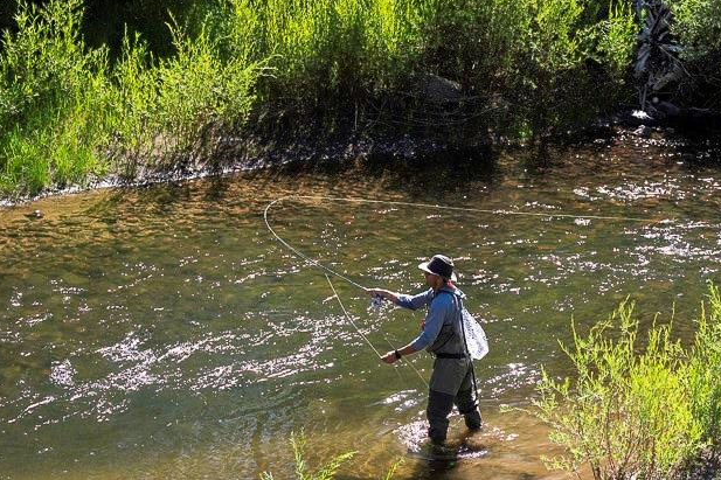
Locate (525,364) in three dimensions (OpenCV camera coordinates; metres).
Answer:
(1.68, 1.27, 11.07)

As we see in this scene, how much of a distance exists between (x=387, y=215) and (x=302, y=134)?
3189 mm

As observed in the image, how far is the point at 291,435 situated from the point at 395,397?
46.9 inches

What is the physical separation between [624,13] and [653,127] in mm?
2161

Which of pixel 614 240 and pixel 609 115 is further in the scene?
pixel 609 115

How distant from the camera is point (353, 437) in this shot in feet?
32.7

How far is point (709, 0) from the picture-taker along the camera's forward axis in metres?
17.5

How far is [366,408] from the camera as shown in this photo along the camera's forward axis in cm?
1042

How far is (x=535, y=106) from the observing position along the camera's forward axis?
18.4 metres

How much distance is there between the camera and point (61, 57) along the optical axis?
17026mm

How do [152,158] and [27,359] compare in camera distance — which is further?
[152,158]

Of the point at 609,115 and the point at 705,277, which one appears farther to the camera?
the point at 609,115

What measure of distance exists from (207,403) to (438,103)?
29.3 feet

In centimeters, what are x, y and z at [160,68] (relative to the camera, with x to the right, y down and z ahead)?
(-322, -277, 1744)

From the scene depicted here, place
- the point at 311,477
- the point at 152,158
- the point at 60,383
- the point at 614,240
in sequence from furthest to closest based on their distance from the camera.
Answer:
1. the point at 152,158
2. the point at 614,240
3. the point at 60,383
4. the point at 311,477

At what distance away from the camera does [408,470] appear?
9459mm

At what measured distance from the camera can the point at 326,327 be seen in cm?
1197

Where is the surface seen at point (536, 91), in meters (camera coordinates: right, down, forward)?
(3.00, -2.52, 18.47)

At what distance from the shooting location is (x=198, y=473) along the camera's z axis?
942cm

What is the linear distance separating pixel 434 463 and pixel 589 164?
854 cm

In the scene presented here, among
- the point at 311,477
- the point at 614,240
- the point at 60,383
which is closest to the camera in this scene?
the point at 311,477

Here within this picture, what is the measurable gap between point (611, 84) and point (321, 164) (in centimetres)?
546

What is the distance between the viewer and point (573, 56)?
721 inches
